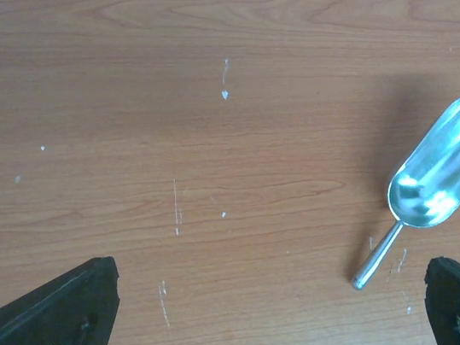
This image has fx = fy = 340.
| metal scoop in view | Yes |
